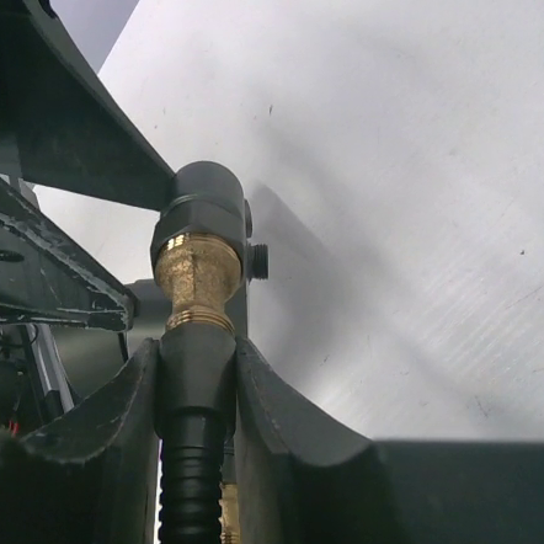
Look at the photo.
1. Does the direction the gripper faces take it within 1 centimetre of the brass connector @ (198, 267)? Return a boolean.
false
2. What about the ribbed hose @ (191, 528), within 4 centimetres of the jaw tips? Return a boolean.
false
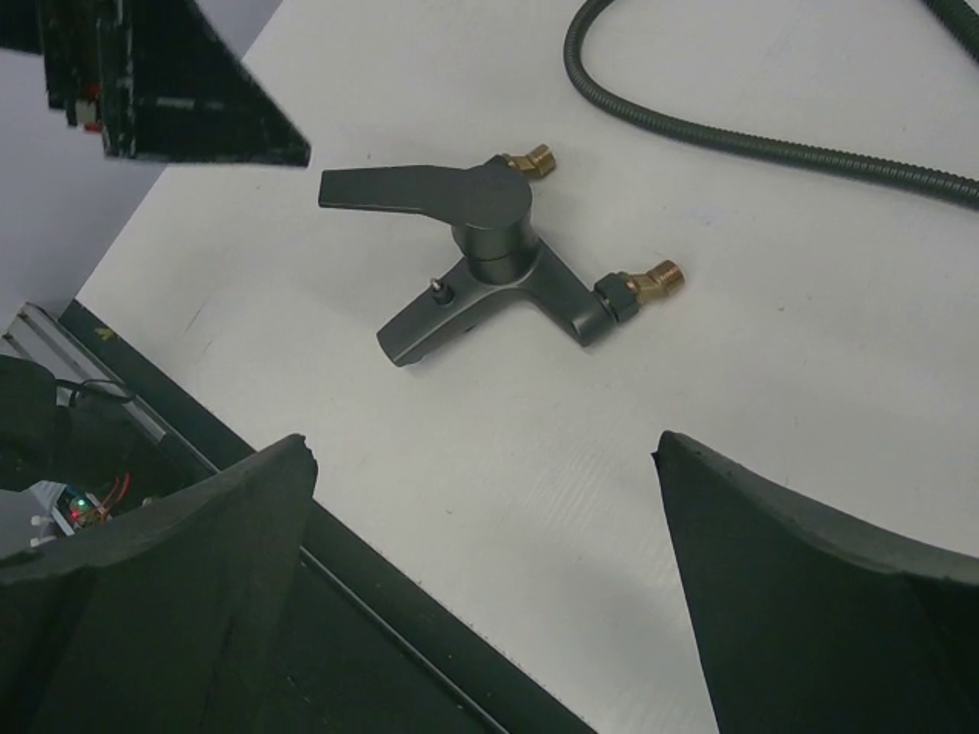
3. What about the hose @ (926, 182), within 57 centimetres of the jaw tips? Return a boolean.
true
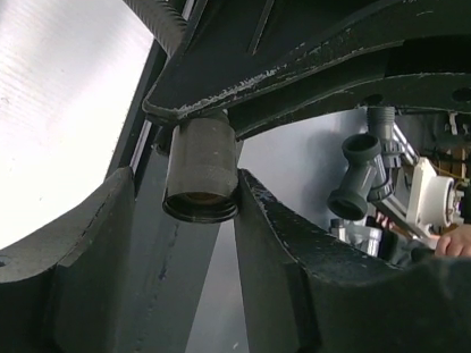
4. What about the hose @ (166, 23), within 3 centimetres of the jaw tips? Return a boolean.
false
